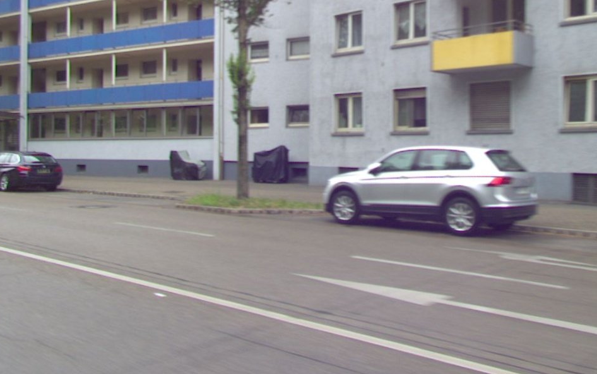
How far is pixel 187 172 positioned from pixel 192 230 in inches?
607

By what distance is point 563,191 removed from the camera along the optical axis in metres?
16.0

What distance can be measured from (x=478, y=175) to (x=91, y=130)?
27.1 m

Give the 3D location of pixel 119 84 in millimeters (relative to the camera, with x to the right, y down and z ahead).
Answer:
(-9101, -5136, 32584)

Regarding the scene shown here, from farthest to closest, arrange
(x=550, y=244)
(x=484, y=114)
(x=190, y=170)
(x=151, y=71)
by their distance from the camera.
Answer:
(x=151, y=71), (x=190, y=170), (x=484, y=114), (x=550, y=244)

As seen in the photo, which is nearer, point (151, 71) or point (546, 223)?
point (546, 223)

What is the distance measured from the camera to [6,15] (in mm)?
35662

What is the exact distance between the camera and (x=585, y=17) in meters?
15.4

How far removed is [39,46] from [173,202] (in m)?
18.8

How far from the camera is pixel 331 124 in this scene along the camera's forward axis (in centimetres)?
2197

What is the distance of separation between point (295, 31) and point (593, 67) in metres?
12.6

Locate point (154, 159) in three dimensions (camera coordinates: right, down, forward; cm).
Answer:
(-659, -126, 2954)

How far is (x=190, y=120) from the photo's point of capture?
3029 centimetres

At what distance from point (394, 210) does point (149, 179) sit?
19630 millimetres

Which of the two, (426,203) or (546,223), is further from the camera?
(546,223)

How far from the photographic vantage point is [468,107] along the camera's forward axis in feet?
58.8

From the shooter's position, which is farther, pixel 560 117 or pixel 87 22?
pixel 87 22

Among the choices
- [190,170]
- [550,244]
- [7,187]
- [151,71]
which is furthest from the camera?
[151,71]

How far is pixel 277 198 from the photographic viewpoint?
1919cm

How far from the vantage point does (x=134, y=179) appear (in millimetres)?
30308

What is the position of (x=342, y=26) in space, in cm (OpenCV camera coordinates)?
(160, -555, 2193)

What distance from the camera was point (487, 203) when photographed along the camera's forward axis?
10767mm

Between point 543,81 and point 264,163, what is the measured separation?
38.2 feet
